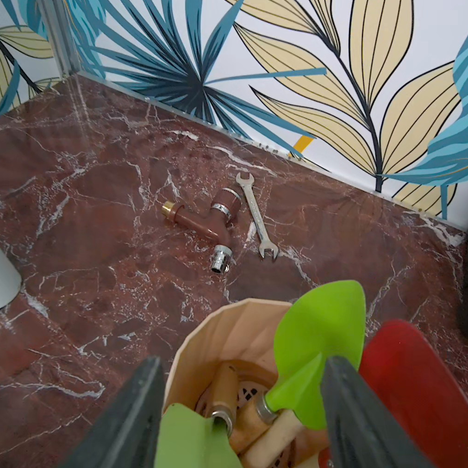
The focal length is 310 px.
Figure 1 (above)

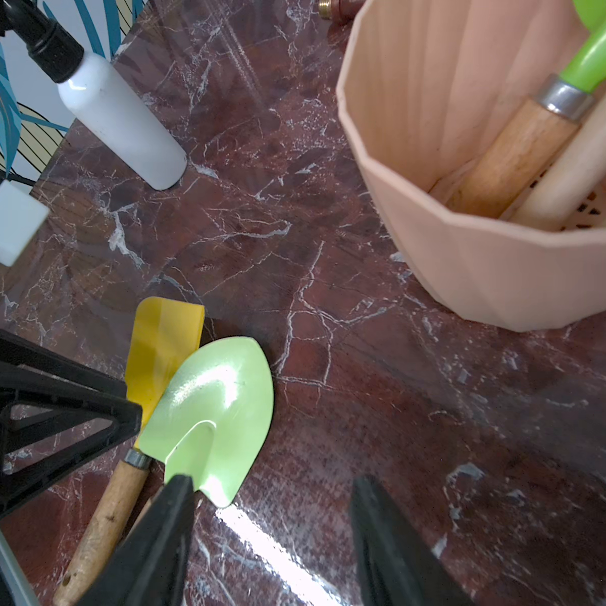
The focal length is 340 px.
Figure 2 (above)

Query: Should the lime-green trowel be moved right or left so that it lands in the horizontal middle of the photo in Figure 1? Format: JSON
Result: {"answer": "left"}
